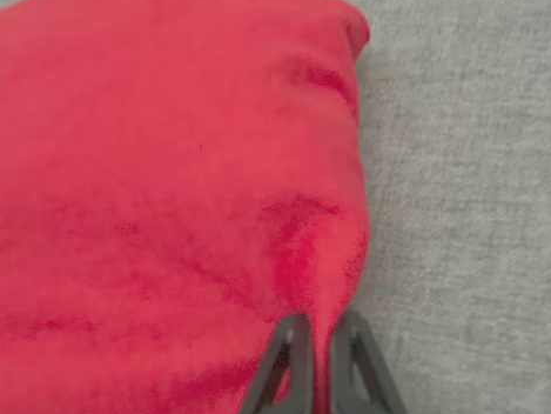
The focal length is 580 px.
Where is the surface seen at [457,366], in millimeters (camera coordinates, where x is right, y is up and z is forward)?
(35, -30, 106)

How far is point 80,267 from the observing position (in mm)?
122

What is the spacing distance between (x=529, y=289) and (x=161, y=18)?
0.118 metres

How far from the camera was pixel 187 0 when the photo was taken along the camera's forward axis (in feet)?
0.550

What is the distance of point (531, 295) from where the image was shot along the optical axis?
110mm

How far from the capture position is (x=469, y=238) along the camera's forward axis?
12.1 cm

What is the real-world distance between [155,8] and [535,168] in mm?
110

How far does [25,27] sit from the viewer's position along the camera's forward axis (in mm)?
187

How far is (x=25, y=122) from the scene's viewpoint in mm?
162

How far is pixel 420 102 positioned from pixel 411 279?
49 mm

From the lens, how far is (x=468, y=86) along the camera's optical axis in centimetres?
14.5

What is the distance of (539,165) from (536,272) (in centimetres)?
2.7

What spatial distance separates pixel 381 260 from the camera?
0.123 meters

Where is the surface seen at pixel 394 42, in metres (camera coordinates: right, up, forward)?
(0.033, 0.044, 0.162)

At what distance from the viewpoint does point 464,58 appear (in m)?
0.151

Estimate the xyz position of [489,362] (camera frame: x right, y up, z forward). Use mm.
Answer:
(40, -29, 105)
